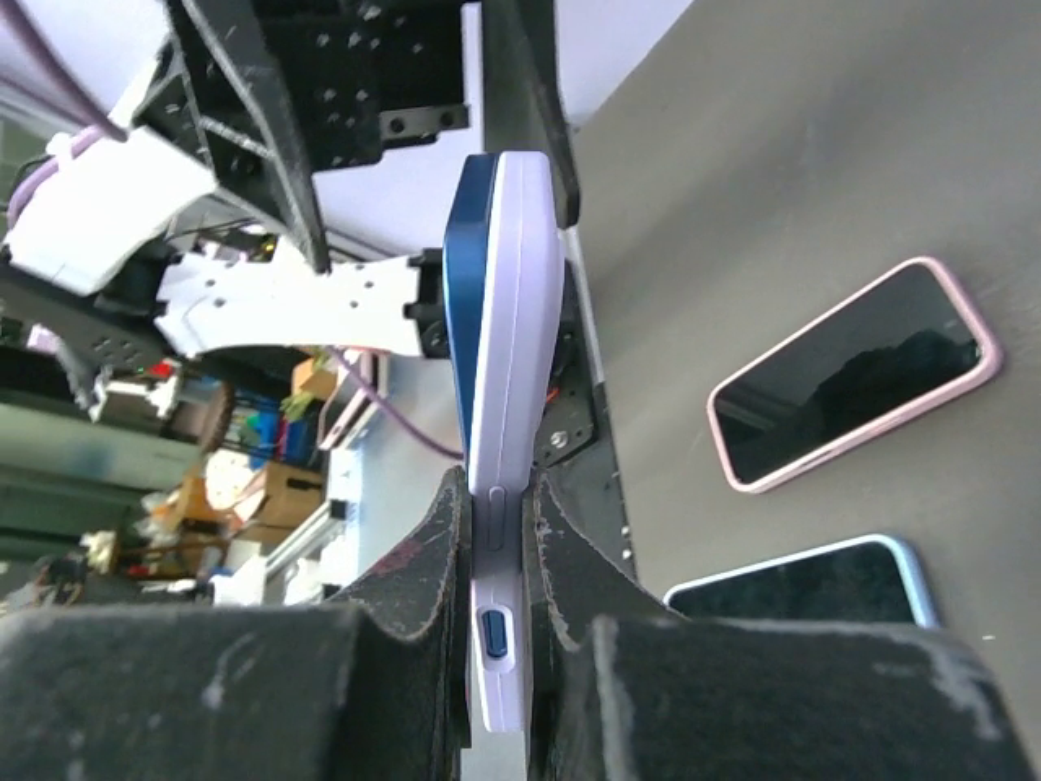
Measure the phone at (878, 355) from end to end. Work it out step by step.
Actual span ≈ 15.3 cm
Edge pixels: (715, 437), (974, 307)
Span in the image = √((974 − 715)² + (437 − 307)²) = 290 px
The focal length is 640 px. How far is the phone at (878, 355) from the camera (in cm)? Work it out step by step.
Depth = focal length × actual span ÷ span in the image = 640 × 15.3 ÷ 290 = 33.8 cm
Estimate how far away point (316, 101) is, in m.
0.218
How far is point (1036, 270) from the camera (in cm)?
29.0
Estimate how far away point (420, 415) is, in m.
0.786
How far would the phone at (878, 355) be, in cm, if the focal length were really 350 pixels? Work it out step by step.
Depth = focal length × actual span ÷ span in the image = 350 × 15.3 ÷ 290 = 18.5 cm
